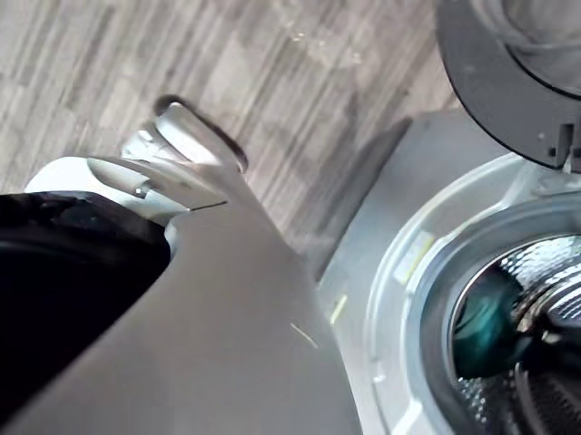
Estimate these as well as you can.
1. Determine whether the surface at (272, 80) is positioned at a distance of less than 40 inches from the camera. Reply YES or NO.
YES
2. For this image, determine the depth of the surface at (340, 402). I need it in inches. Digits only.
2.9
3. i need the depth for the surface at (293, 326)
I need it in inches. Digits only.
3.2
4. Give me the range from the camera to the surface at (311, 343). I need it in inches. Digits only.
3.2
